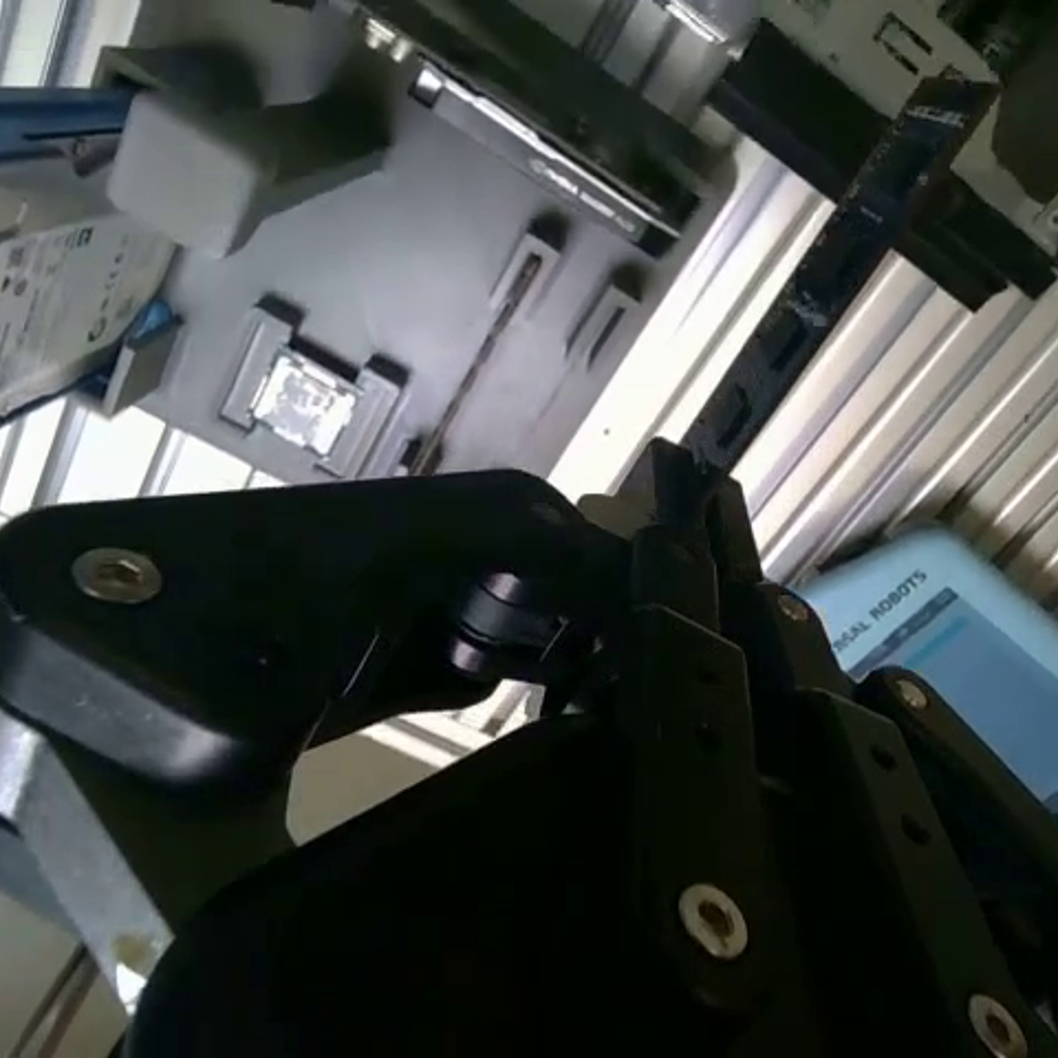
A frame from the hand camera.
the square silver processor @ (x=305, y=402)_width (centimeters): 3.7
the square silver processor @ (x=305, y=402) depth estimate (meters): 0.356
